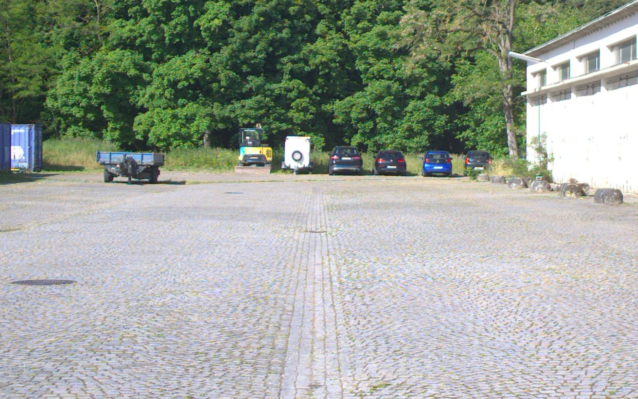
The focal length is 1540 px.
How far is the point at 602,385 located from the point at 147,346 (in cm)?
359

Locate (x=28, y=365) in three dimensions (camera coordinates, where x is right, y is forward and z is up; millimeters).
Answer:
(-1972, 10510, -1119)

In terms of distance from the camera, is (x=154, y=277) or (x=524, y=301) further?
(x=154, y=277)

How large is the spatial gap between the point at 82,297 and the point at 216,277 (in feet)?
9.55

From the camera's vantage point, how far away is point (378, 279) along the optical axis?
17846mm

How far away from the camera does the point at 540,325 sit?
1296cm

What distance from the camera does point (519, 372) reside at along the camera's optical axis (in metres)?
10.4

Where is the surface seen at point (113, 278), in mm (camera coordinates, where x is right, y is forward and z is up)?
(-2341, 17598, -889)

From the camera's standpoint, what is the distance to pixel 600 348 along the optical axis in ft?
37.5

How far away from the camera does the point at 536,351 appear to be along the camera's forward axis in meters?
11.4

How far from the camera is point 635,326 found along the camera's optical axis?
12737 mm

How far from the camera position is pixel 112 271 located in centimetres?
1827

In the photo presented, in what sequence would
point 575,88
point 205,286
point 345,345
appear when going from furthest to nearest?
point 575,88
point 205,286
point 345,345

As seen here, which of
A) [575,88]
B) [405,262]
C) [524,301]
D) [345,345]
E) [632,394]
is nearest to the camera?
[632,394]

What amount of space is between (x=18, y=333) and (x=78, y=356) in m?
1.30

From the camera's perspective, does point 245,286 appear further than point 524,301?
Yes

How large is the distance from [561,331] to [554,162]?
51.1 meters

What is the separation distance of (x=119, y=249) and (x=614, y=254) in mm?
7237

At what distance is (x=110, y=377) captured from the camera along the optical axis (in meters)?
10.1

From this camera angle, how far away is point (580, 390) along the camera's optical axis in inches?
377

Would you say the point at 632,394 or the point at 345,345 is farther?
the point at 345,345

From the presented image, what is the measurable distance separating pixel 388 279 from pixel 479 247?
5.50 m

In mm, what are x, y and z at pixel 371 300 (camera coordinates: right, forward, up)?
(520, 15366, -1004)
